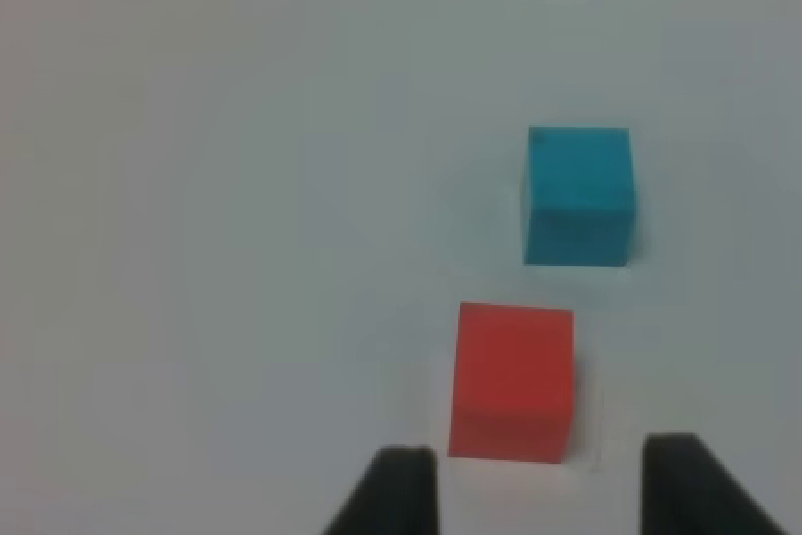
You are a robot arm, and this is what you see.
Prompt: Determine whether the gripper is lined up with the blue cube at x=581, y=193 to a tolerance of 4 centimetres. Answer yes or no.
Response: no

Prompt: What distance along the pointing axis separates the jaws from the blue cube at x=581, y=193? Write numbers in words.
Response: twenty-eight centimetres

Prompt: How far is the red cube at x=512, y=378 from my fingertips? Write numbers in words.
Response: twenty-four centimetres

